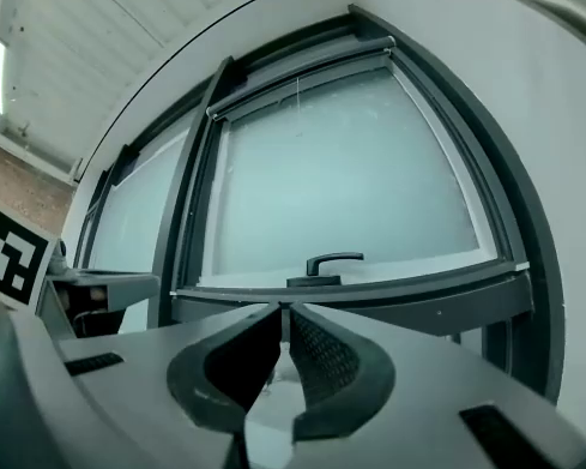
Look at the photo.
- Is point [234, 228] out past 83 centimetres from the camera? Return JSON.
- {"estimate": false}
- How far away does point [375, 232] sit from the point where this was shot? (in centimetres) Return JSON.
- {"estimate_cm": 38.2}
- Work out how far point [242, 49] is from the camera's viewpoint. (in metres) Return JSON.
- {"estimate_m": 0.853}
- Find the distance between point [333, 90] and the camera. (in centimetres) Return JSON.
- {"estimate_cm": 54.6}
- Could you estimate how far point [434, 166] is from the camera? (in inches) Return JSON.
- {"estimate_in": 14.0}
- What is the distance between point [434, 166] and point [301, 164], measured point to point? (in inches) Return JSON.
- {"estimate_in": 14.1}
